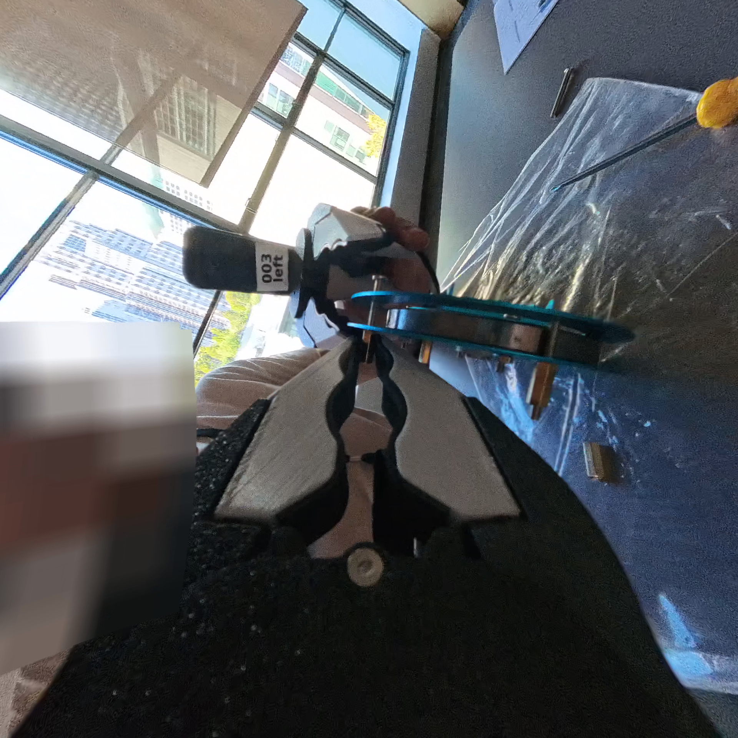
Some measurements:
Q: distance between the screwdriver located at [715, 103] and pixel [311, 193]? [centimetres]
About 277.6 centimetres.

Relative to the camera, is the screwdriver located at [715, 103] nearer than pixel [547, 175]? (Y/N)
Y

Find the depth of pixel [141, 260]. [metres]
Estimated at 1.809 metres.

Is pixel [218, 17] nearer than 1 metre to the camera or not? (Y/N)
N

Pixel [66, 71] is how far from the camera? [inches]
Its depth is about 67.0 inches.

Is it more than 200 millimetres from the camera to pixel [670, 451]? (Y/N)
N

